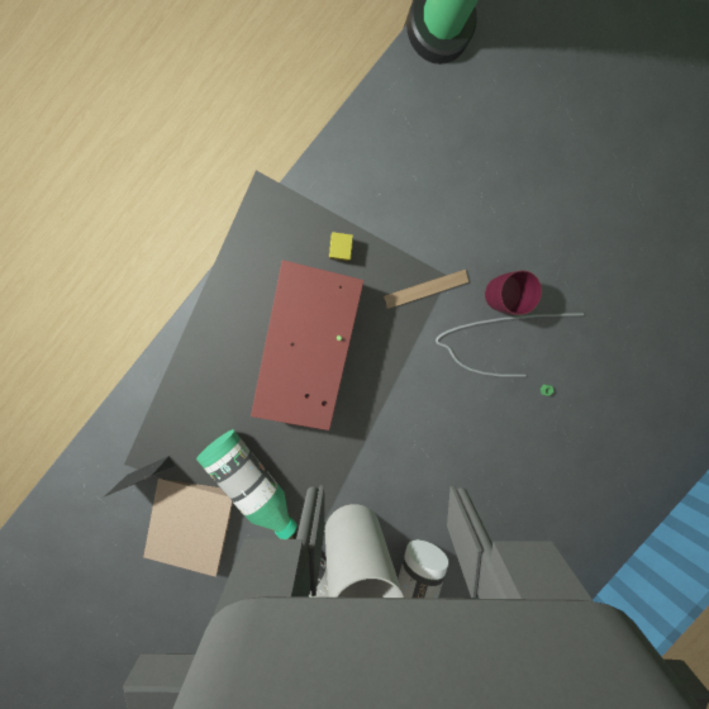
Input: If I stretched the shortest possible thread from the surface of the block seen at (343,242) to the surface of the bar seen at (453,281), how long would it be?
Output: about 7.2 cm
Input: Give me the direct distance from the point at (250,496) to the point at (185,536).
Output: about 14.4 cm
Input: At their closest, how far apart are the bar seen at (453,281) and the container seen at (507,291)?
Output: about 3.1 cm
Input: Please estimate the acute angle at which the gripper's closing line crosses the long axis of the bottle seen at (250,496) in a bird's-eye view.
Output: about 56°
